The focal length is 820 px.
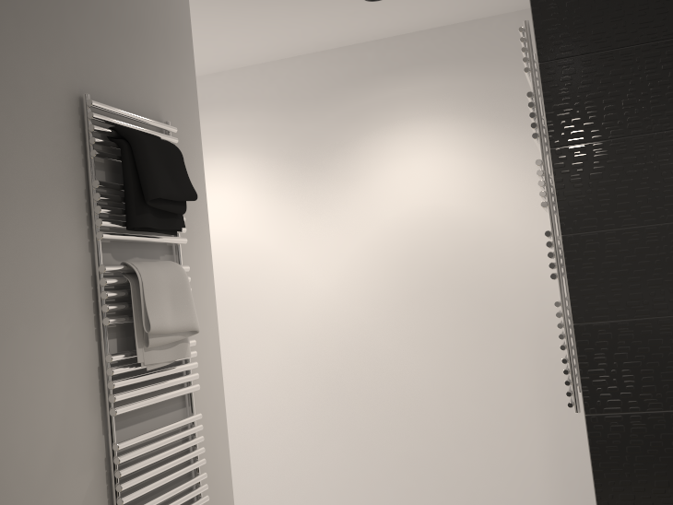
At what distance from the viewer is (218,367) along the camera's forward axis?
281 centimetres

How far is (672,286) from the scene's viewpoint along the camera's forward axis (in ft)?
8.21

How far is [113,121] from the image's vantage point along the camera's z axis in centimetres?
226

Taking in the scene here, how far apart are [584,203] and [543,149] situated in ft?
0.76

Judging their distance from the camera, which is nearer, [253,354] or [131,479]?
[131,479]

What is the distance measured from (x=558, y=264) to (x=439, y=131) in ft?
4.69

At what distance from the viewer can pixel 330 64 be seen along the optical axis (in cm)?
411

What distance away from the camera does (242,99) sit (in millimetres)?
4249

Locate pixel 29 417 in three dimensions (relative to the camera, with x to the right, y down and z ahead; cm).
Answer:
(-70, 38, 187)

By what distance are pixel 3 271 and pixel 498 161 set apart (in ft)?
8.40

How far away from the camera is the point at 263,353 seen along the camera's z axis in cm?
419

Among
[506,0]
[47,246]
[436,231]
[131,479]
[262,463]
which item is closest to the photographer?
[47,246]

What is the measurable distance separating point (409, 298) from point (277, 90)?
1.26 metres

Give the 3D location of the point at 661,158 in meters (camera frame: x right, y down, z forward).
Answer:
(0.99, -0.29, 2.52)

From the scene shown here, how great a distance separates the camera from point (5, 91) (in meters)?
1.90

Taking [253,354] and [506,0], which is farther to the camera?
[253,354]

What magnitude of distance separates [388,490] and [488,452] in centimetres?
52

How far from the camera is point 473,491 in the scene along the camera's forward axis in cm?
386

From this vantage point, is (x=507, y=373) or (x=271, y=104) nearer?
(x=507, y=373)

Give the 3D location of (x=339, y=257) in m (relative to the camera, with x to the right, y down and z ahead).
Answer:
(0.02, 0.02, 4.07)

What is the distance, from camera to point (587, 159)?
2.58 metres

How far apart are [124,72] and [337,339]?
2017 mm

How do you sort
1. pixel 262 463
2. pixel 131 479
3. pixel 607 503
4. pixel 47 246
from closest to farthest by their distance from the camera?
1. pixel 47 246
2. pixel 131 479
3. pixel 607 503
4. pixel 262 463
